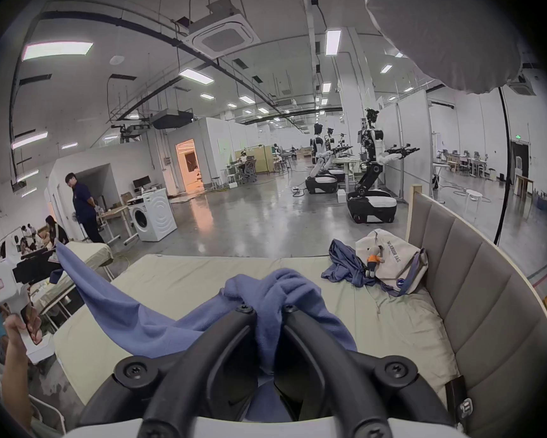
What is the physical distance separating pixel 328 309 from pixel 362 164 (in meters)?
2.202

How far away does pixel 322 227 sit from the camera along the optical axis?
8.013 ft

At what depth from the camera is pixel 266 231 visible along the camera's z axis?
2.617 meters

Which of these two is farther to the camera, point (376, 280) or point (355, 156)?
point (355, 156)

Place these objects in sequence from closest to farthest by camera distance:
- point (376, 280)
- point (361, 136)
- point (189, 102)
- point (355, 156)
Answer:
point (376, 280), point (361, 136), point (355, 156), point (189, 102)

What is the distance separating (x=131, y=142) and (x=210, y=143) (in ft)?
11.693

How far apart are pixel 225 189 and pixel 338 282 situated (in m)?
6.001

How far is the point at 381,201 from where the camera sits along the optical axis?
6.984ft

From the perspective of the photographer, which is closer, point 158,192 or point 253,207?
point 158,192

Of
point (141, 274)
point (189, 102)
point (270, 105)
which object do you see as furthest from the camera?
point (270, 105)

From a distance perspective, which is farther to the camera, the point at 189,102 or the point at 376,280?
the point at 189,102

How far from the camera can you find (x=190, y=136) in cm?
650.1

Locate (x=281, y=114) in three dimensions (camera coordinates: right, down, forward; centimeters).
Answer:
(38.6, -435.1, 672.7)

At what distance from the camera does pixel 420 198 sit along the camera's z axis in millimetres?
661

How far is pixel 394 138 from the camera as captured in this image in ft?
8.558

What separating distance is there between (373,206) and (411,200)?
59.75 inches

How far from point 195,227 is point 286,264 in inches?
105.38

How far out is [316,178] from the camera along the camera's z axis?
3911 millimetres

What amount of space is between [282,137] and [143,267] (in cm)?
722.3

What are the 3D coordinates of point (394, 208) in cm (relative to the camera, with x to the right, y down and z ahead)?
(164.5, -15.5, 210.6)

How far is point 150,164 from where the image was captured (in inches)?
256.68

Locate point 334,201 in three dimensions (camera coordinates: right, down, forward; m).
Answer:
(1.183, -0.333, 3.360)

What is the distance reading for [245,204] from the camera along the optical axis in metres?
4.085
